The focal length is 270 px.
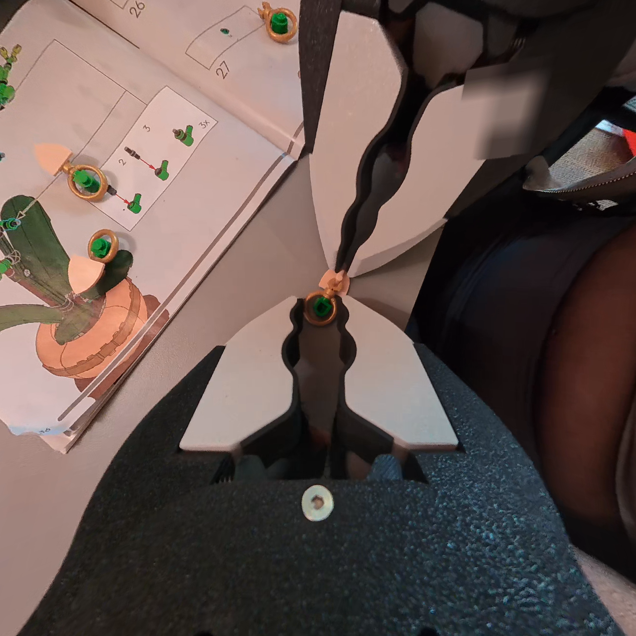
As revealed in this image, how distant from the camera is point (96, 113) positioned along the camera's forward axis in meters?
0.153

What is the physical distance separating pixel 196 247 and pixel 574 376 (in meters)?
0.249

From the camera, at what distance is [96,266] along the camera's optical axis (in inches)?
5.31

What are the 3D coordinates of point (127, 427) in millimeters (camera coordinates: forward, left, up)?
(138, 98, -56)

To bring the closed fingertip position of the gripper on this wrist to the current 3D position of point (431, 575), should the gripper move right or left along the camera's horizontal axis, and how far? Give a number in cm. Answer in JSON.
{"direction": "right", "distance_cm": 1.7}

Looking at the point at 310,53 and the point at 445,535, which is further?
the point at 310,53

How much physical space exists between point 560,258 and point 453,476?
0.785 feet

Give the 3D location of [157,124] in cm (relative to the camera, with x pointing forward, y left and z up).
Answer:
(15.4, 9.2, 11.1)

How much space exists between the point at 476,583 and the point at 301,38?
0.481ft

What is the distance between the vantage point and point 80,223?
0.481ft

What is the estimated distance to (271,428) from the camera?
2.65 inches

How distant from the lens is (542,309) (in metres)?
0.203

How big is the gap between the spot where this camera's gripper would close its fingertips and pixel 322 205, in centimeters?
4.8

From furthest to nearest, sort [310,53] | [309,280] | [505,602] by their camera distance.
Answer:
[309,280], [310,53], [505,602]

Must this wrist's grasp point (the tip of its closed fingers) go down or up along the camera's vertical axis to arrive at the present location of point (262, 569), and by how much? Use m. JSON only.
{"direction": "down", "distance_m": 0.048}

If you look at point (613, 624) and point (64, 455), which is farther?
point (64, 455)

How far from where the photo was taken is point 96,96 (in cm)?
15.4

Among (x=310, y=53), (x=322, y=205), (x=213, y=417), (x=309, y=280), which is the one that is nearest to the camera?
(x=213, y=417)

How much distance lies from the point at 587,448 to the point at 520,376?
0.177 feet

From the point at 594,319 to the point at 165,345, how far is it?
26.3cm

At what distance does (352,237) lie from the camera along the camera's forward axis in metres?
0.135

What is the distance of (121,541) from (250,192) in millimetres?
153

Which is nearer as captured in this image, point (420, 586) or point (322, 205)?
point (420, 586)

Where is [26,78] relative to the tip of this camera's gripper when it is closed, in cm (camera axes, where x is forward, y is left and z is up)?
(0.9, 16.7, 12.9)

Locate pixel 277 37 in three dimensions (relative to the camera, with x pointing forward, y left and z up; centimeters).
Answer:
(16.1, 2.4, 16.9)

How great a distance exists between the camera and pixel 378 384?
79 millimetres

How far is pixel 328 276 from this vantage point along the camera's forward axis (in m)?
0.148
